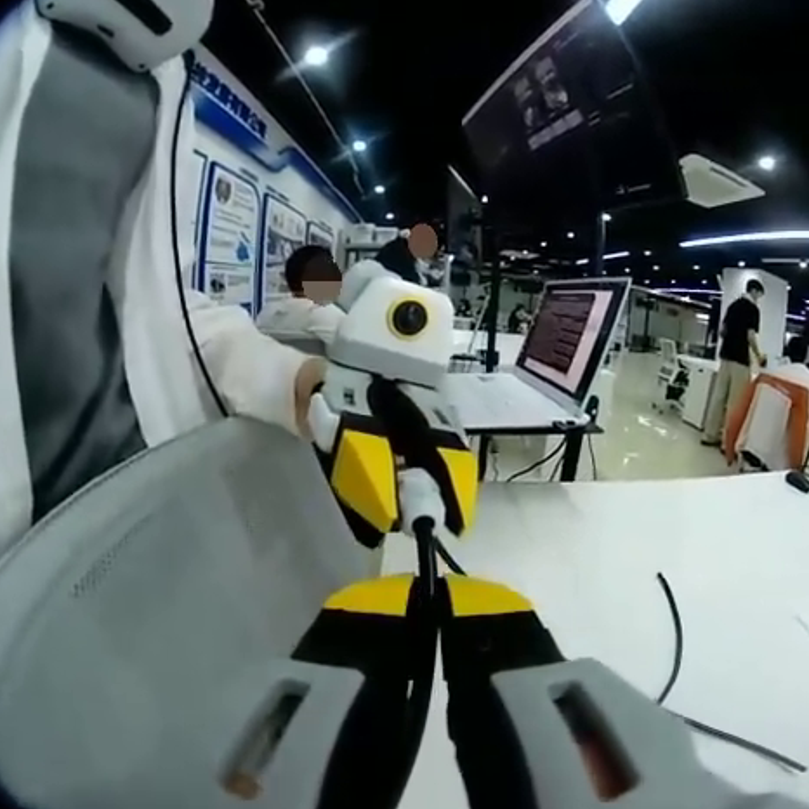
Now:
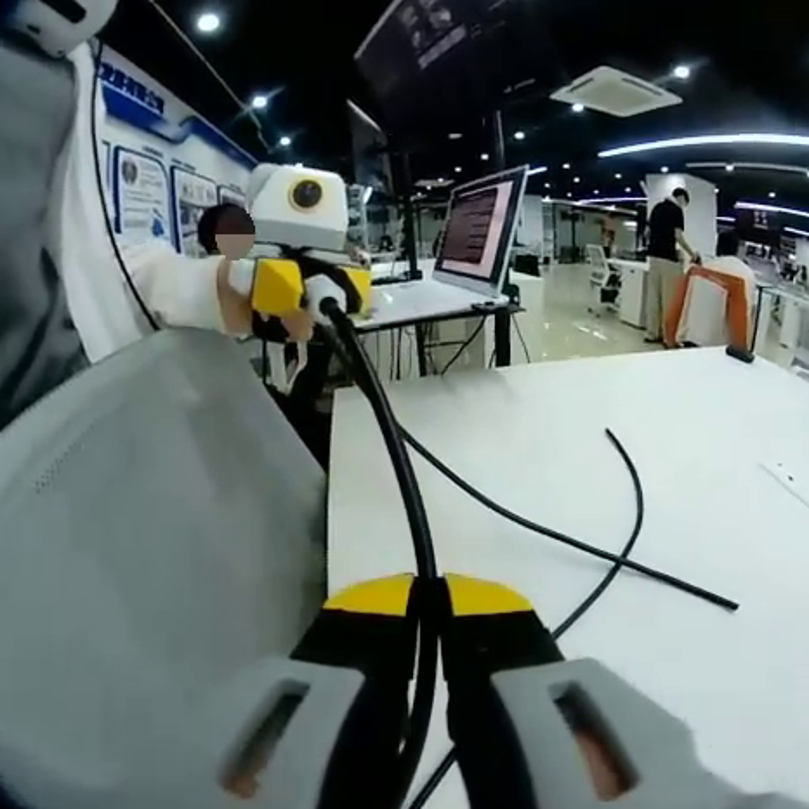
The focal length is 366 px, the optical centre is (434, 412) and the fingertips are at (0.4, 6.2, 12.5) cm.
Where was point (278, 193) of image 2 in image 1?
[376, 311]
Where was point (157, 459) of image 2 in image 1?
[207, 557]
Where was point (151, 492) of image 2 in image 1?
[197, 591]
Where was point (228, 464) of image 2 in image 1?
[280, 565]
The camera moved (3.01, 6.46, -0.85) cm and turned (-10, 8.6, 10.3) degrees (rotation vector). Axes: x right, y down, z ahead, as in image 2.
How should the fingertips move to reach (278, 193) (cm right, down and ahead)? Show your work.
Same point in image 1: (376, 311)
Lens distortion: too large to triangulate
Depth by eye ≈ 21.5 cm
Right of the camera ≈ -11.4 cm
Down from the camera ≈ -16.0 cm
Offset = (right, down, depth) - fingertips = (-11.4, -16.0, 21.5) - (0.4, 6.2, 12.5) = (-11.8, -22.2, 9.0) cm
Between the fingers? no
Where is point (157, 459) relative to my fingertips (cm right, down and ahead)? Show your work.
Same point in image 1: (207, 557)
Lens distortion: too large to triangulate
Depth by eye ≈ 21.5 cm
Right of the camera ≈ -20.8 cm
Down from the camera ≈ 3.5 cm
Offset = (right, down, depth) - fingertips = (-20.8, 3.5, 21.5) - (0.4, 6.2, 12.5) = (-21.2, -2.7, 9.0) cm
Between the fingers? no
